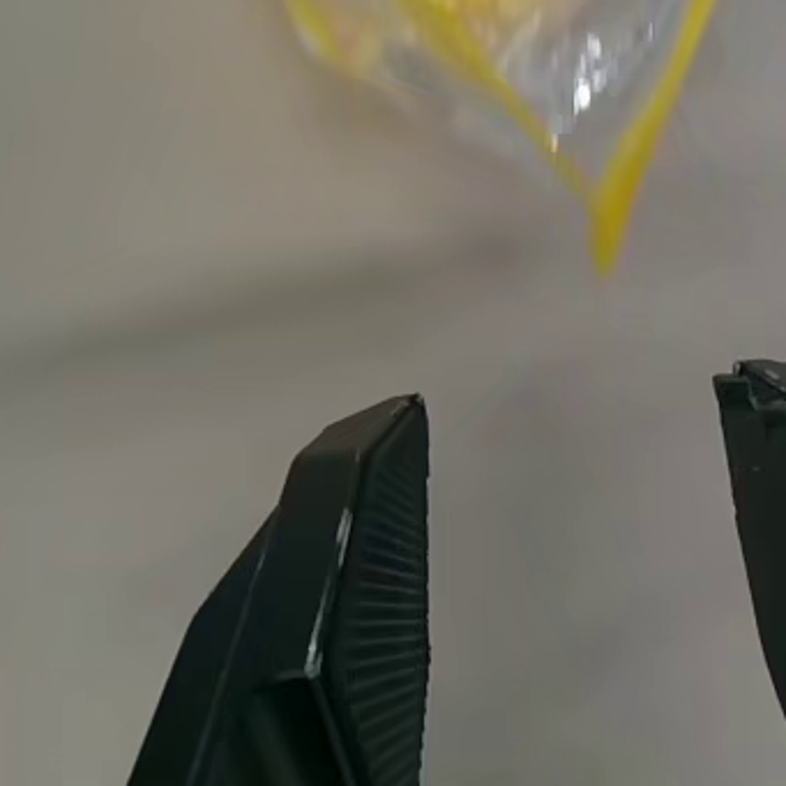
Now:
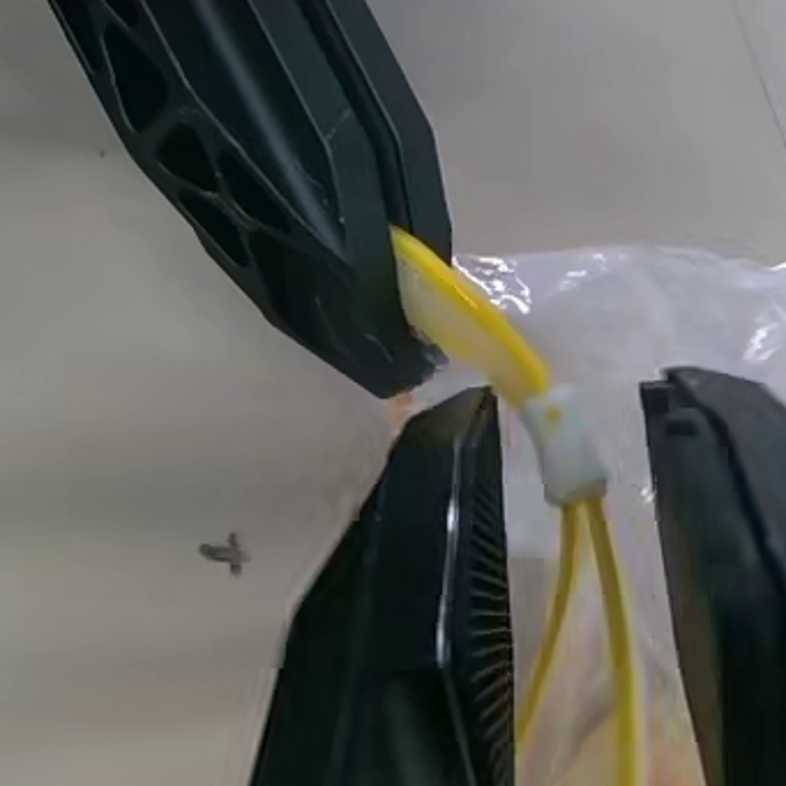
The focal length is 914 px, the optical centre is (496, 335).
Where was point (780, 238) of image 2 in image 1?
out of view
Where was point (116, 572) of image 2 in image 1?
out of view
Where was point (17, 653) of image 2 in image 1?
out of view
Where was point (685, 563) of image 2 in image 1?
on the gripper
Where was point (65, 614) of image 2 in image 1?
out of view
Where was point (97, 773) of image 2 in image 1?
out of view
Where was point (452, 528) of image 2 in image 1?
on the gripper
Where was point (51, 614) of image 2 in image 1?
out of view
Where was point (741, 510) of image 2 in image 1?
on the gripper
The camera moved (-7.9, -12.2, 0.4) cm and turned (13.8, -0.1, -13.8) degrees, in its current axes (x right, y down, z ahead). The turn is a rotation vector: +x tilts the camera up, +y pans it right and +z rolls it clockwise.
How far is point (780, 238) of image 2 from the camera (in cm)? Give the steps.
Match in image 1: out of view, so can't triangulate
Depth by eye ~ 27.6 cm
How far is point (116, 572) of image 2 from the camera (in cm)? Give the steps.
Match in image 1: out of view, so can't triangulate
Depth by eye ~ 14.6 cm
